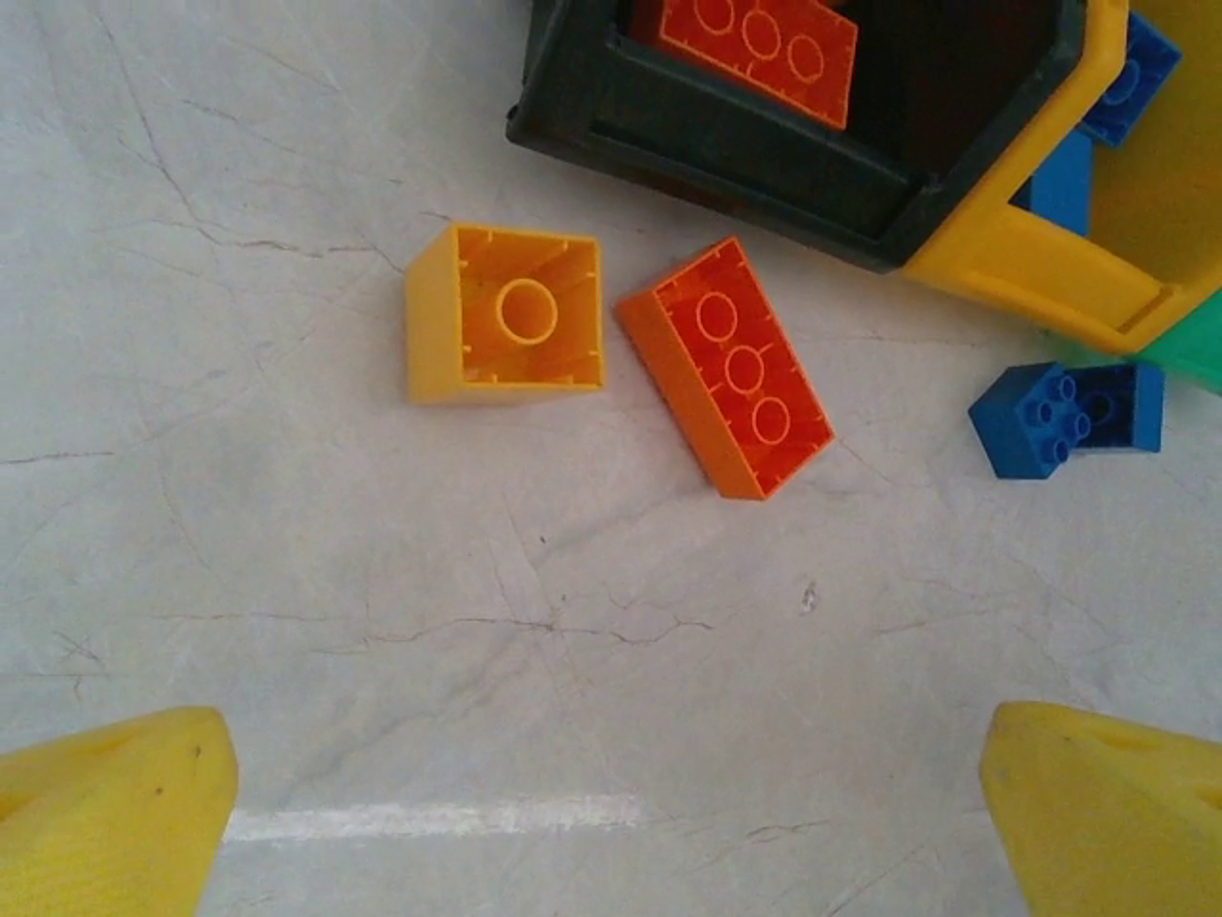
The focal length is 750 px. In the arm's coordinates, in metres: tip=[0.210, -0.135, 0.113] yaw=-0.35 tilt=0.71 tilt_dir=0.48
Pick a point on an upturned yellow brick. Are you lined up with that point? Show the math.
Upturned yellow brick: pixel (506, 312)
Spot straight below the gripper: (398, 628)
Error right in the image ≈ 0.012 m
Error up in the image ≈ 0.068 m
Image right, in the arm's axes = (cos(yaw), sin(yaw)) = (cos(-0.35), sin(-0.35)) = (0.939, -0.343)
Image up, in the arm's axes = (-sin(yaw), cos(yaw)) = (0.343, 0.939)
Move = error right × image right + error up × image up = 0.012 × (0.939, -0.343) + 0.068 × (0.343, 0.939) = (0.035, 0.060) m
New position = tip + move = (0.210, -0.135) + (0.035, 0.060) = (0.245, -0.075) m
Length of the move = √(0.035² + 0.060²) = 0.069 m
Lined up (within 0.02 m)? 0.069 ≥ 0.02, so no
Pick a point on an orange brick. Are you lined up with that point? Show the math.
Orange brick: pixel (726, 394)
Spot straight below the gripper: (398, 628)
Error right in the image ≈ 0.081 m
Error up in the image ≈ 0.057 m
Image right, in the arm's axes = (cos(yaw), sin(yaw)) = (cos(-0.35), sin(-0.35)) = (0.939, -0.343)
Image up, in the arm's axes = (-sin(yaw), cos(yaw)) = (0.343, 0.939)
Move = error right × image right + error up × image up = 0.081 × (0.939, -0.343) + 0.057 × (0.343, 0.939) = (0.096, 0.026) m
New position = tip + move = (0.210, -0.135) + (0.096, 0.026) = (0.306, -0.109) m
Length of the move = √(0.096² + 0.026²) = 0.099 m
Lined up (within 0.02 m)? 0.099 ≥ 0.02, so no
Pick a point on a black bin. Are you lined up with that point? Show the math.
Black bin: pixel (726, 163)
Spot straight below the gripper: (398, 628)
Error right in the image ≈ 0.067 m
Error up in the image ≈ 0.111 m
Image right, in the arm's axes = (cos(yaw), sin(yaw)) = (cos(-0.35), sin(-0.35)) = (0.939, -0.343)
Image up, in the arm's axes = (-sin(yaw), cos(yaw)) = (0.343, 0.939)
Move = error right × image right + error up × image up = 0.067 × (0.939, -0.343) + 0.111 × (0.343, 0.939) = (0.101, 0.081) m
New position = tip + move = (0.210, -0.135) + (0.101, 0.081) = (0.311, -0.054) m
Length of the move = √(0.101² + 0.081²) = 0.129 m
Lined up (within 0.02 m)? 0.129 ≥ 0.02, so no
